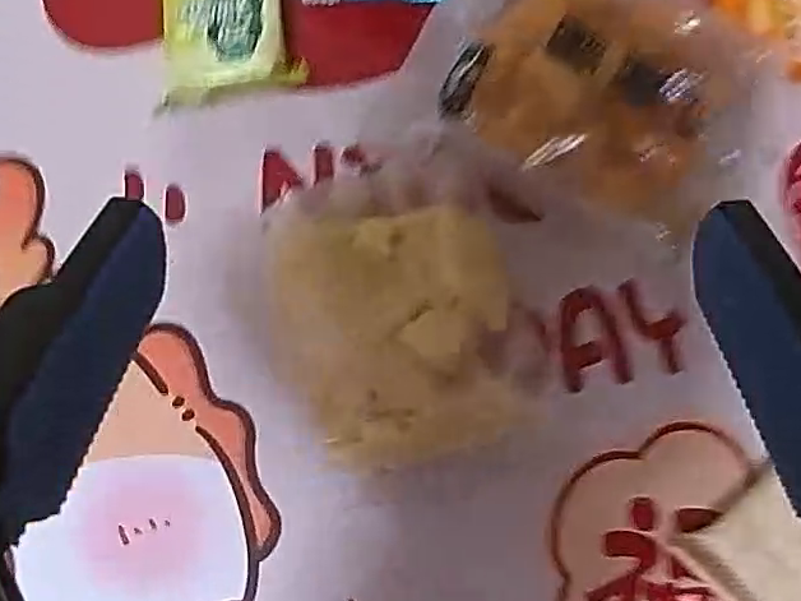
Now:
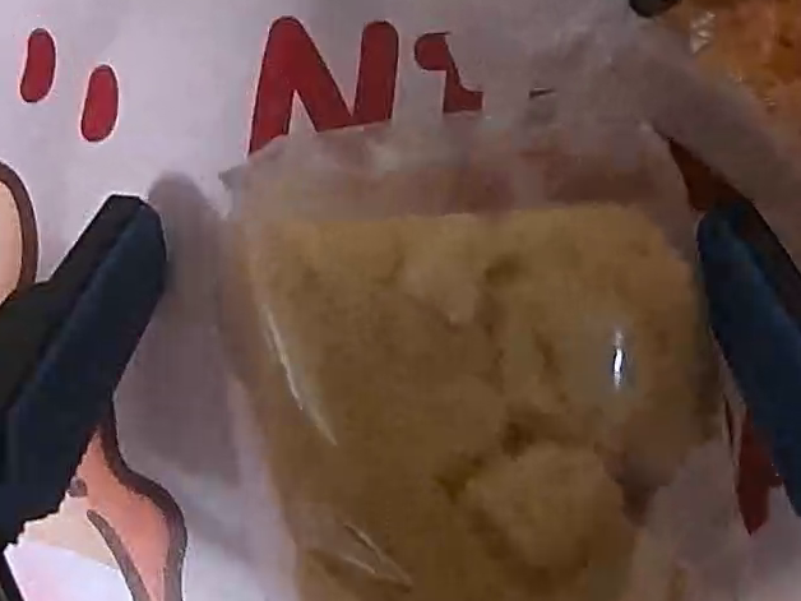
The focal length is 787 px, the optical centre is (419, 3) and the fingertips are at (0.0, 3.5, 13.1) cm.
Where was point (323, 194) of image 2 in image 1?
[303, 221]
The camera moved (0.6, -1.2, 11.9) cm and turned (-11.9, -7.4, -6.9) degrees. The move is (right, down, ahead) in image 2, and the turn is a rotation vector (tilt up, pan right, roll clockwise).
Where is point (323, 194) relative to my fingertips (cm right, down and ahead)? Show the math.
In image 1: (303, 221)
Lens distortion: too large to triangulate
Depth by eye ≈ 10.0 cm
Right of the camera = (x − centre x) × depth ÷ focal length = (323 − 419) × 10.0 ÷ 787 = -1.2 cm
Down from the camera = (y − centre y) × depth ÷ focal length = (194 − 3) × 10.0 ÷ 787 = 2.4 cm
Offset = (right, down, depth) − fingertips = (-1.2, 2.4, 10.0) − (0.0, 3.5, 13.1) = (-1.2, -1.1, -3.1) cm
Is that point where the fingertips would close? maybe
